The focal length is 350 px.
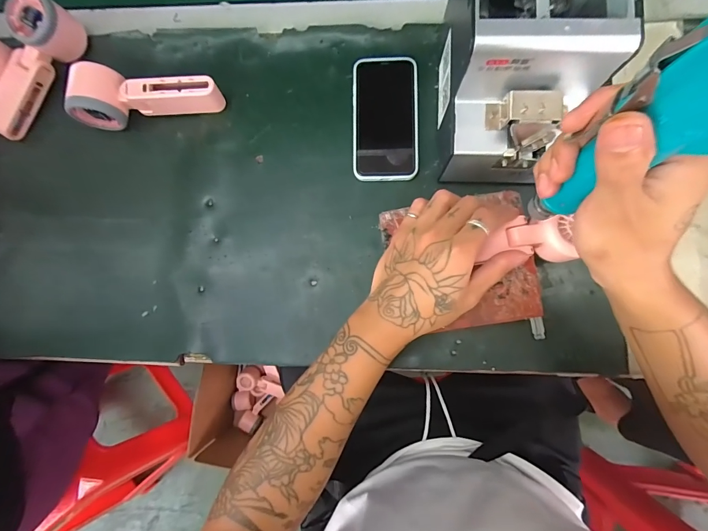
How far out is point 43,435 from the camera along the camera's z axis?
560 mm

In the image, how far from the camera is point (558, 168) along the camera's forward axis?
22.9cm

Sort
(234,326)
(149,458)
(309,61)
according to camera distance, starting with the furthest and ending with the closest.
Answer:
(149,458), (309,61), (234,326)

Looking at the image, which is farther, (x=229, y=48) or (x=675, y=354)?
(x=229, y=48)

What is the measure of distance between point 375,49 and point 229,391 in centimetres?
99.5

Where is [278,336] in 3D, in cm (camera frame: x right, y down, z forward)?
(-8.5, 8.0, 39.3)

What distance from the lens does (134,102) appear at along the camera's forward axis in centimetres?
40.1

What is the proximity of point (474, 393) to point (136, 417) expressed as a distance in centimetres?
107.1

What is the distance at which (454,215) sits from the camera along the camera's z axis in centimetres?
30.8

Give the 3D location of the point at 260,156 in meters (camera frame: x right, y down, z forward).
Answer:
(-0.114, -0.133, 0.424)

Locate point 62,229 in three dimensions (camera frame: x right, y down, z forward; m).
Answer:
(-0.420, -0.052, 0.503)

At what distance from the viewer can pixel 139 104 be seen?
16.09 inches

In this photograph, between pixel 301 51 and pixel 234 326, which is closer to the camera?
pixel 234 326

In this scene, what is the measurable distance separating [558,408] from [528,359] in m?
0.227

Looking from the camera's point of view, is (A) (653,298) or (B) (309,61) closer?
(A) (653,298)

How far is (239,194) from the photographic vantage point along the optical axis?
0.422 m

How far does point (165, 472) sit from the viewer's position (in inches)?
41.80

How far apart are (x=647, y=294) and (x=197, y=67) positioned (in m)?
0.509

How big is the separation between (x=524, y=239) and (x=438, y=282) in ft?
0.357

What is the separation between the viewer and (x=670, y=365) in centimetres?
25.9

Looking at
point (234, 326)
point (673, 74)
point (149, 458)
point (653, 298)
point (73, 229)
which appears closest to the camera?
point (673, 74)

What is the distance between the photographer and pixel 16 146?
17.76 inches

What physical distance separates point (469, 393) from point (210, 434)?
2.392ft
